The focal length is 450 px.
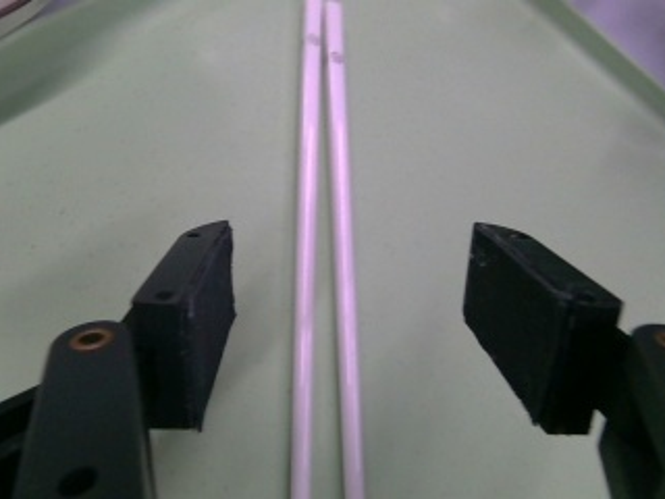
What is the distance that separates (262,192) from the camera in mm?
151

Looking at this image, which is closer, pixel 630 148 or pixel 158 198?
pixel 158 198

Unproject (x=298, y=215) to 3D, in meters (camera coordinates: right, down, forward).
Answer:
(-0.012, -0.012, 0.153)

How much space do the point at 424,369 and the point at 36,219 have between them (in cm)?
12.6

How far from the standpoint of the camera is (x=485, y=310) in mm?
98

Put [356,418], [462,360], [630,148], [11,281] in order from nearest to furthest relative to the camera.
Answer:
[11,281] < [356,418] < [462,360] < [630,148]

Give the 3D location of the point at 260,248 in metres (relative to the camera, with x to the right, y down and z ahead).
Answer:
(-0.023, 0.000, 0.144)

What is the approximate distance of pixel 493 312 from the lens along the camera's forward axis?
0.308 feet

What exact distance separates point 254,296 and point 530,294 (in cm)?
8.1

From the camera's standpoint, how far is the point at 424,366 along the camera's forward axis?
0.151 meters

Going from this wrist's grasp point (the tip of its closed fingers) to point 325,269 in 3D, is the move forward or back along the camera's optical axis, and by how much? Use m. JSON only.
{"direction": "forward", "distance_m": 0.038}

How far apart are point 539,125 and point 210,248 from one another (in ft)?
0.623

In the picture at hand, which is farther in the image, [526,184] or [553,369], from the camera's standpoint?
[526,184]

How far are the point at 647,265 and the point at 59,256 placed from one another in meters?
0.239

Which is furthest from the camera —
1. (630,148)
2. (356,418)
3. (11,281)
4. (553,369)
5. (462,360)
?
(630,148)

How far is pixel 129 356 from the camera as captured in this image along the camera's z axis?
63mm

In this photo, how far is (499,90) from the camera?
221mm

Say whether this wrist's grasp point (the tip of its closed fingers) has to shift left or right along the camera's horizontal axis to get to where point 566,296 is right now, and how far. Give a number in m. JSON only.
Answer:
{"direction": "right", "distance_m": 0.034}

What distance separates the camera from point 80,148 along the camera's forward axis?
13.3 centimetres

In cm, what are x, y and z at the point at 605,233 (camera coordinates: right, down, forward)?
(12.3, -0.7, 21.1)

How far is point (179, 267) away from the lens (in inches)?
3.22

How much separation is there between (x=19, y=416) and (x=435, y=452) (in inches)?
4.62

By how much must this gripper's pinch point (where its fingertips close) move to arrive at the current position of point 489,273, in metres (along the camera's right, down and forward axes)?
(0.029, 0.003, -0.016)

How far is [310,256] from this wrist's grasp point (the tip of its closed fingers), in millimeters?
39

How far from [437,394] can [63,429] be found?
12.2 cm

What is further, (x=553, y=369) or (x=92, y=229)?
(x=92, y=229)

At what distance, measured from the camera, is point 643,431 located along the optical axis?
6.5cm
